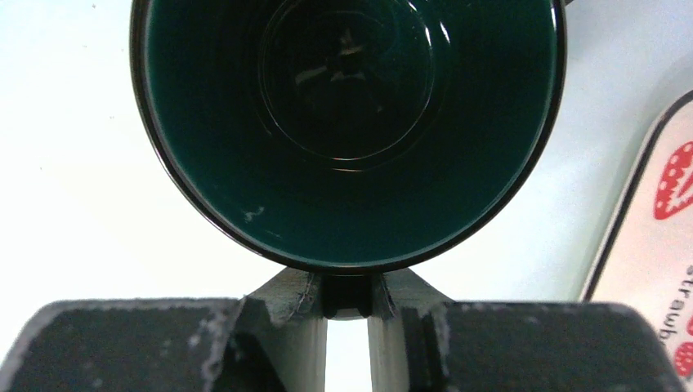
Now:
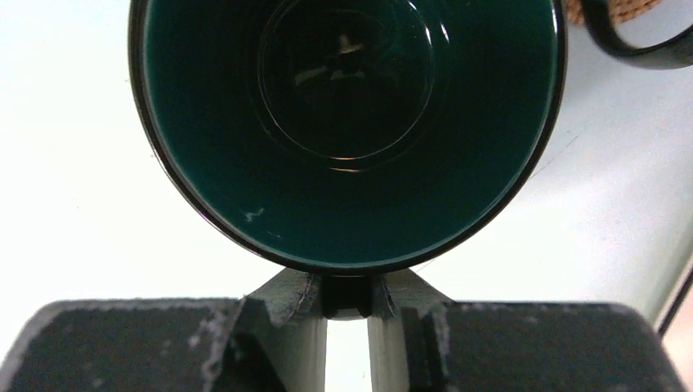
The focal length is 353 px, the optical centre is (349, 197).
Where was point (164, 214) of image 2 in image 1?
[123, 172]
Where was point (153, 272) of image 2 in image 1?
[114, 229]
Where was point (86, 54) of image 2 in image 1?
[43, 19]
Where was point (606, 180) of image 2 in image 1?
hidden
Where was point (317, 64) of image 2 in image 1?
moved
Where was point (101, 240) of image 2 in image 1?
[63, 198]
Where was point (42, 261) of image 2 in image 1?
[5, 220]
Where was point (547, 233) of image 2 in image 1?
hidden
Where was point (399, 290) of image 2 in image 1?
on the gripper
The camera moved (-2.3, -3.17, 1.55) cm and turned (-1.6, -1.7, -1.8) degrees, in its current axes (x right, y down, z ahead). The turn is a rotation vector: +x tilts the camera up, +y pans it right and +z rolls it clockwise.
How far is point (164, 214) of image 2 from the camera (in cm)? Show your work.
Same point in image 1: (123, 172)
Lens distortion: small
Corrected for the turn = (123, 172) rotated by (1.6, 1.7, 1.8) degrees = (138, 156)
Shift in y = 156 − 214 = -58 px
Pixels from centre = 156 − 197 = -41 px
Depth = (focal length × move down − pixels from centre × move ahead) ÷ shift = (353 × (-3.17) − (-41) × 1.55) ÷ (-58) = (-1119.01 − (-63.55)) ÷ (-58) = -1055.46 ÷ (-58) = 18.2 cm
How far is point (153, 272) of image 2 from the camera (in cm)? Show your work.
Same point in image 1: (114, 229)
Lens distortion: small
Corrected for the turn = (114, 229) rotated by (1.6, 1.7, 1.8) degrees = (129, 211)
Shift in y = 211 − 272 = -61 px
Pixels from centre = 211 − 197 = 14 px
Depth = (focal length × move down − pixels from centre × move ahead) ÷ shift = (353 × (-3.17) − 14 × 1.55) ÷ (-61) = (-1119.01 − 21.7) ÷ (-61) = -1140.71 ÷ (-61) = 18.7 cm
